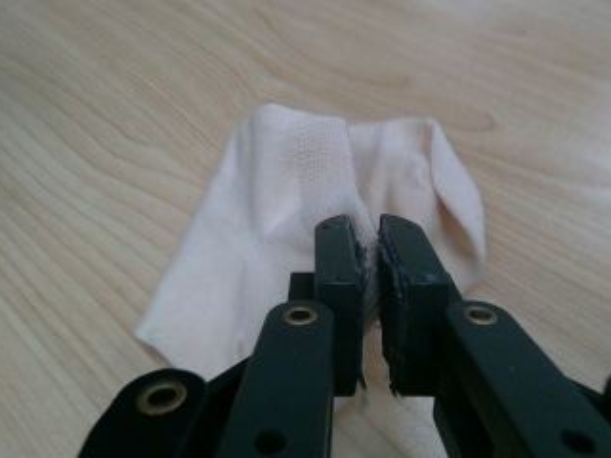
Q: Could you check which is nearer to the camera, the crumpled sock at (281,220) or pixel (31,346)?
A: The crumpled sock at (281,220).
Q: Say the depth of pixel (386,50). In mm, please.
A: Approximately 195 millimeters.
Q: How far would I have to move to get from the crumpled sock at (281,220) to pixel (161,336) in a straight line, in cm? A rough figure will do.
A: Approximately 5 centimeters.
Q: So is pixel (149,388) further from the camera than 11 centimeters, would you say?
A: No.
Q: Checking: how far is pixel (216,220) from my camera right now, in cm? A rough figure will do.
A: Approximately 12 centimeters.
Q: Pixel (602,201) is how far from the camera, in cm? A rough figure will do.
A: Approximately 14 centimeters.
